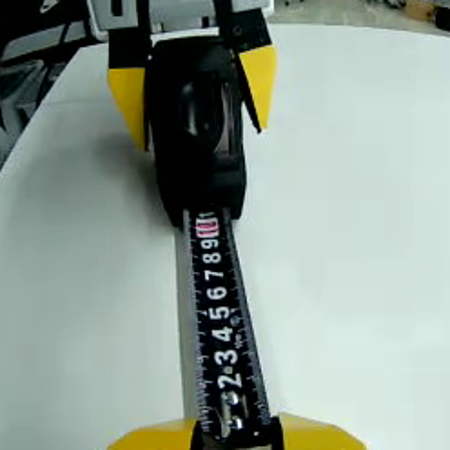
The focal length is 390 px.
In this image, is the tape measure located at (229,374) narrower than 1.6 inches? yes
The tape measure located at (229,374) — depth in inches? 5.0 inches
